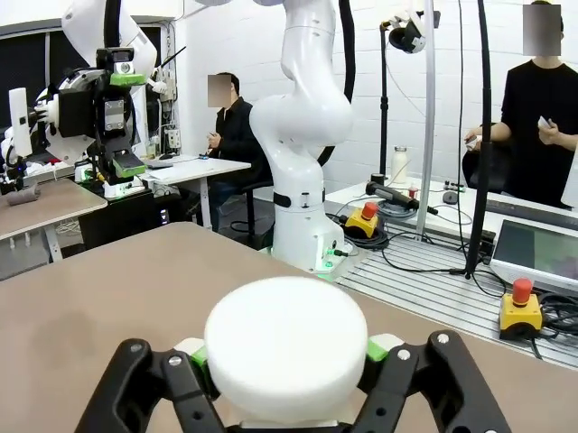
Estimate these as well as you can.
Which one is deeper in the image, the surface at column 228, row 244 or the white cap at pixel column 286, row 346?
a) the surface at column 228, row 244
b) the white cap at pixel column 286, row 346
a
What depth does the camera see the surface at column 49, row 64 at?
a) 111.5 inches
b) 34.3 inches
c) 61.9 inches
a
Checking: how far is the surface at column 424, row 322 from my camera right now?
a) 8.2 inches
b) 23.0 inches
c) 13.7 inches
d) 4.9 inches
c
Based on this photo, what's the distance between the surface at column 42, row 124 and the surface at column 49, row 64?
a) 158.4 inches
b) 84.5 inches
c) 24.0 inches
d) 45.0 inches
a
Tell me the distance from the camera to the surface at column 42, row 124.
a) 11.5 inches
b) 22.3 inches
a
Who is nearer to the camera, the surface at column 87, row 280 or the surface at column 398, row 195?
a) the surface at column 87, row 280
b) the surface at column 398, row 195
a
